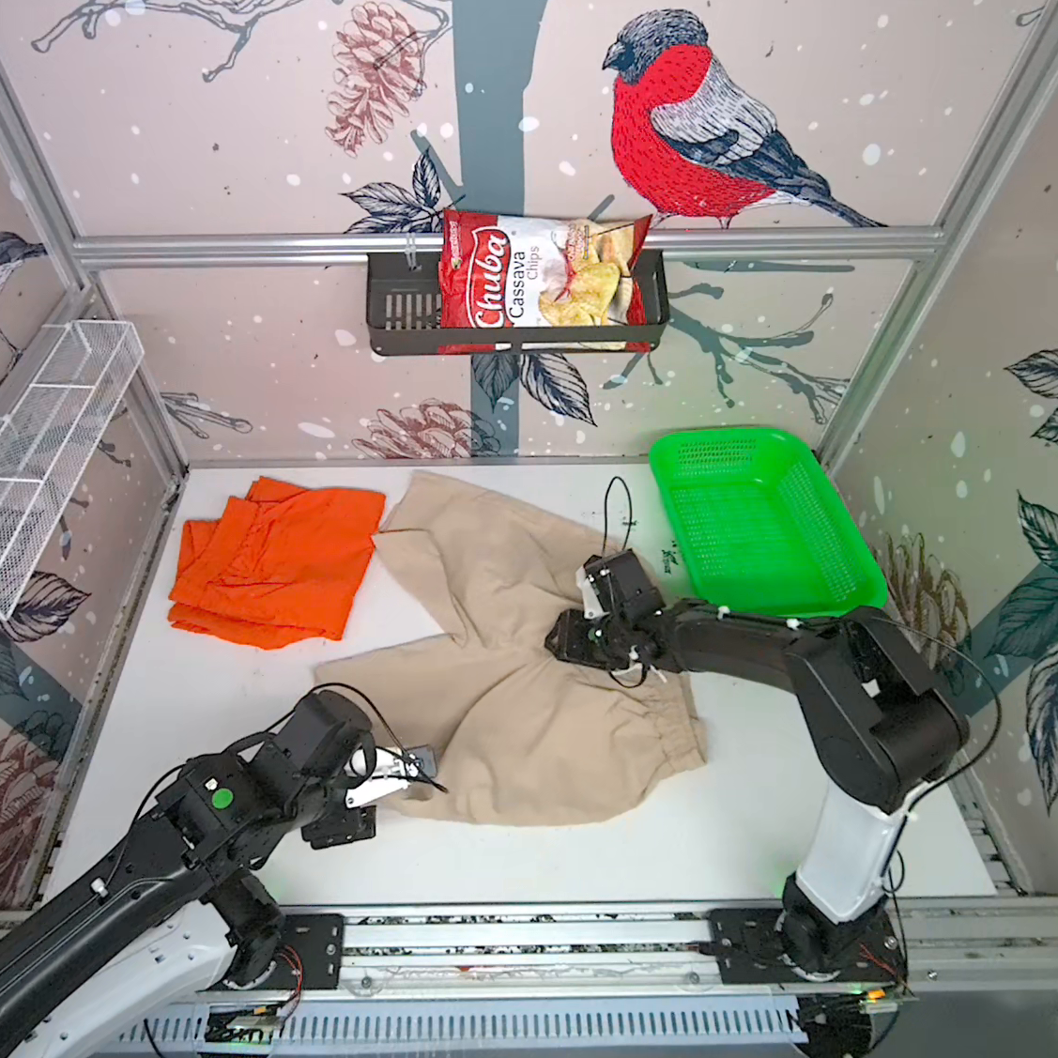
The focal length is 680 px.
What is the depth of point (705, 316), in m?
1.069
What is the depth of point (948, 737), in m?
0.512
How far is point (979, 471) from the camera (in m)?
0.884
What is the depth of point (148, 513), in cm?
119.7
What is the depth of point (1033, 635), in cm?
81.8
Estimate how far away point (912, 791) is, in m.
0.531
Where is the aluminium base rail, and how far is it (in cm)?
(951, 943), 76.4 cm
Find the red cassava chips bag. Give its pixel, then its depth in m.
(509, 283), 0.896 m
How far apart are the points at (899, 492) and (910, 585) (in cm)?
15.0
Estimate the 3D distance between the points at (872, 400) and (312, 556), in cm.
96.1
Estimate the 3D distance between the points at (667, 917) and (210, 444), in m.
1.022
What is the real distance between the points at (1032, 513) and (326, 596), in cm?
90.5
